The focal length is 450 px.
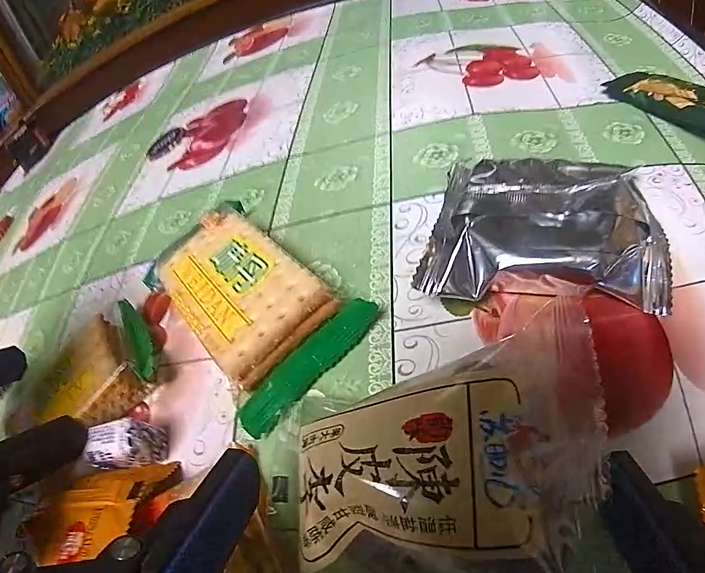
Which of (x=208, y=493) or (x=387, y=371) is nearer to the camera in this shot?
(x=208, y=493)

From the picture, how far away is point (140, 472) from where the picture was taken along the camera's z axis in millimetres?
143

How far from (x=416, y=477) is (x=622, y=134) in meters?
0.20

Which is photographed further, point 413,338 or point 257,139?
point 257,139

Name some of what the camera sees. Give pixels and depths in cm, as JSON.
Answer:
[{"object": "silver packet", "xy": [544, 229], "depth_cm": 13.8}, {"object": "small wrapped candy", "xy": [125, 444], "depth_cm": 14.9}, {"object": "dark green packet", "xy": [690, 108], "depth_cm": 16.9}]

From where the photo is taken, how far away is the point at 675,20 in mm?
228

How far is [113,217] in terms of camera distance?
0.29m

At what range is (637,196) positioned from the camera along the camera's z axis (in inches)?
5.46

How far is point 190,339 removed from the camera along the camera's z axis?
190mm

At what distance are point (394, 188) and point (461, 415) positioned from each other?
0.454 ft

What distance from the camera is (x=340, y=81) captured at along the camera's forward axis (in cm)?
29.8

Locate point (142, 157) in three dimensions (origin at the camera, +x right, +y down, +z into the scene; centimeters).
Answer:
(-17.8, -11.0, 33.7)

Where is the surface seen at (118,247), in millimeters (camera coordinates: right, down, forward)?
(-152, -28, 261)

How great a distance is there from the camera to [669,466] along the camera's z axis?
0.327 ft

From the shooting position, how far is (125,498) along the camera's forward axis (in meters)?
0.12

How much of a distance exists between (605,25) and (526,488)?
352 mm

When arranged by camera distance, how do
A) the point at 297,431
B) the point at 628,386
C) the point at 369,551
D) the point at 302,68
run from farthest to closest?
the point at 302,68
the point at 297,431
the point at 628,386
the point at 369,551

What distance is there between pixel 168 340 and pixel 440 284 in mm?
127
